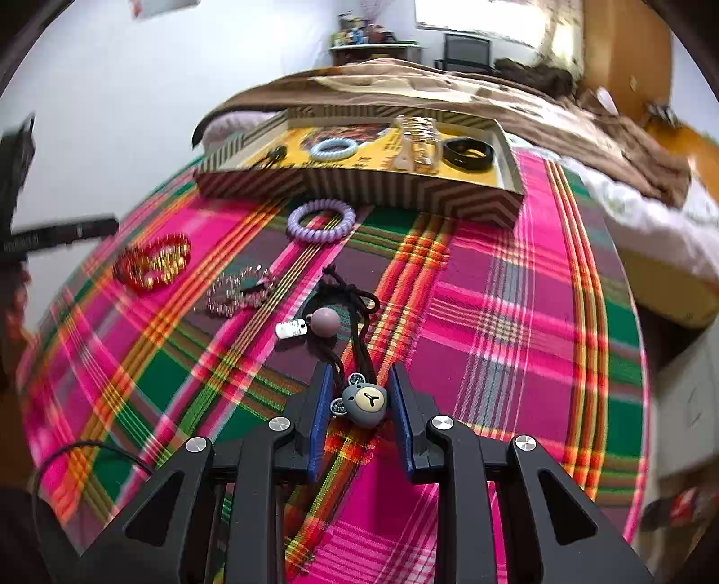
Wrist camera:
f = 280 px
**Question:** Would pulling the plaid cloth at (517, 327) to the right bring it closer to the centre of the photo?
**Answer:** No

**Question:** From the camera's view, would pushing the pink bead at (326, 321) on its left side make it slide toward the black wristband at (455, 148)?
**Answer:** Yes

